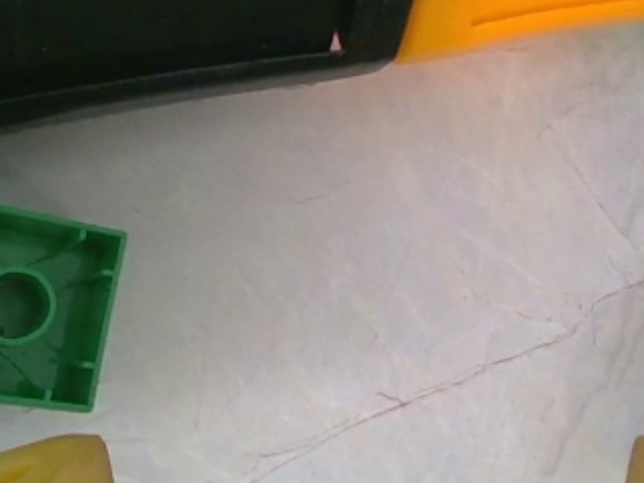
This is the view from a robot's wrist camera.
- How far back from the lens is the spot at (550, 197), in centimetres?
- 22.2 cm
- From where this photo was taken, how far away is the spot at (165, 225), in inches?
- 6.7 in
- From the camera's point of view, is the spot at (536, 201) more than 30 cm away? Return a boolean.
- false
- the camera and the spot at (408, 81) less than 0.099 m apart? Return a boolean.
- false
